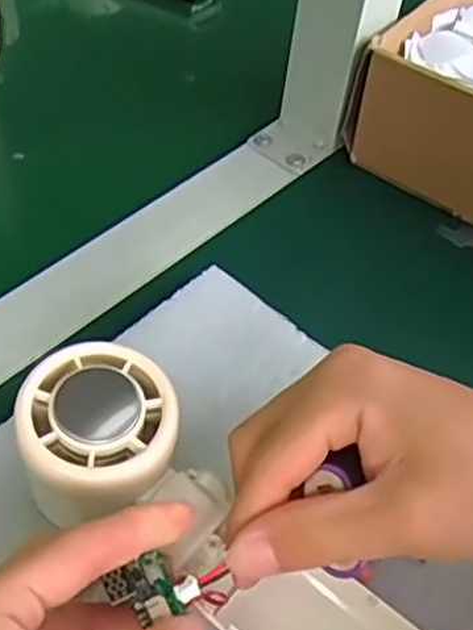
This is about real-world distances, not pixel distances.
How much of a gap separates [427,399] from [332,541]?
53mm

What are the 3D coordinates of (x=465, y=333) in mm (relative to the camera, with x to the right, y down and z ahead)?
(110, 9, 375)

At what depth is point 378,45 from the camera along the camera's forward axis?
15.79 inches

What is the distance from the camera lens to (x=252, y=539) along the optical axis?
0.234m

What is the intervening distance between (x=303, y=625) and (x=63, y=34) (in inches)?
20.51

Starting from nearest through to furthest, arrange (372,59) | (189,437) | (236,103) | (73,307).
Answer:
(189,437)
(73,307)
(372,59)
(236,103)

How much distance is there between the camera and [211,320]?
355 mm

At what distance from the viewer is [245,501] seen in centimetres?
24.1

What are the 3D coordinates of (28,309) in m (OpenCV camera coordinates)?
(-0.100, -0.002, 0.360)

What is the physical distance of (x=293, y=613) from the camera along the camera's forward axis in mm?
259

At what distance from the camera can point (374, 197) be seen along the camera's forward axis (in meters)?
0.441

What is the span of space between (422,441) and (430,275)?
182mm

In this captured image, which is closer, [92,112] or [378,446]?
[378,446]

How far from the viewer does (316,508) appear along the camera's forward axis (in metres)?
0.233

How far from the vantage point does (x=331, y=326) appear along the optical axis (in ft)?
1.175

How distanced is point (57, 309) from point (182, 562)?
0.497ft

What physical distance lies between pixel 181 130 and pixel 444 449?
0.471 meters

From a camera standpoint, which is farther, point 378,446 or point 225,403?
point 225,403

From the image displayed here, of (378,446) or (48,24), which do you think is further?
(48,24)

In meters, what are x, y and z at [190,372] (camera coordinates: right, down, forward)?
(-0.021, 0.026, 0.338)

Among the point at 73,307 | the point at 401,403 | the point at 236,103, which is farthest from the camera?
the point at 236,103

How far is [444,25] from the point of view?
454mm
